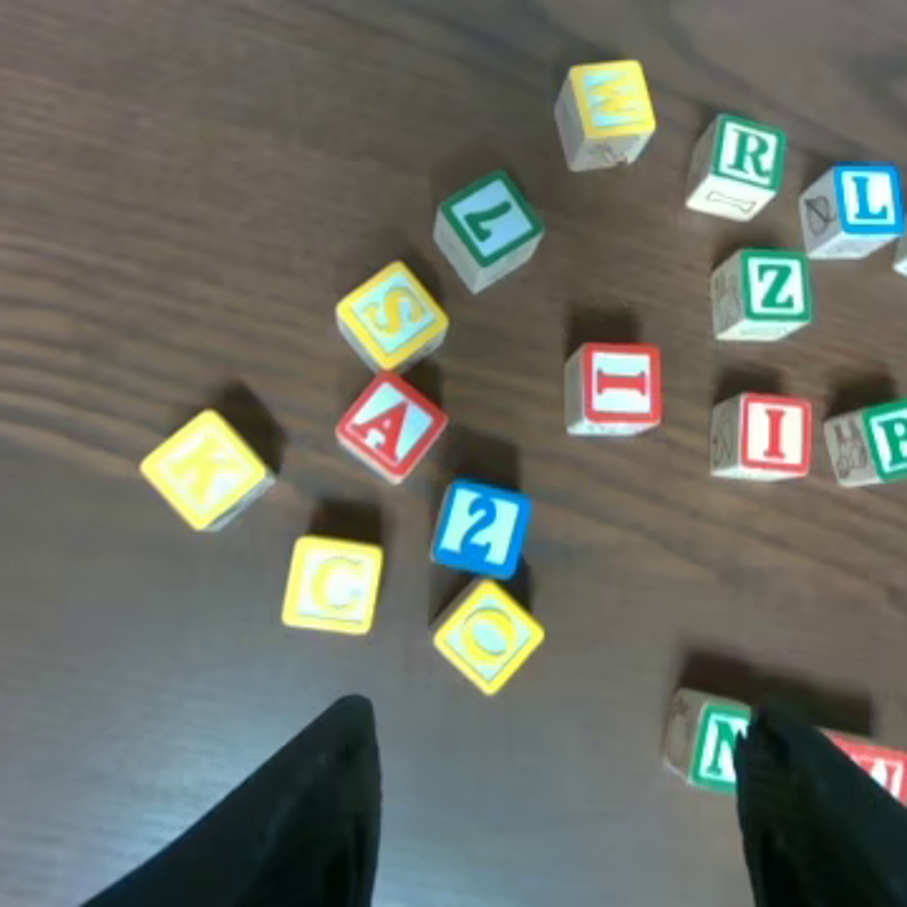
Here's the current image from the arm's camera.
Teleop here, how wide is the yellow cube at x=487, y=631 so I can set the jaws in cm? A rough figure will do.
around 3 cm
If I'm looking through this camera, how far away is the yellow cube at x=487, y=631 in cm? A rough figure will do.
around 29 cm
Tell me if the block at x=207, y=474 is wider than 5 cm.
no
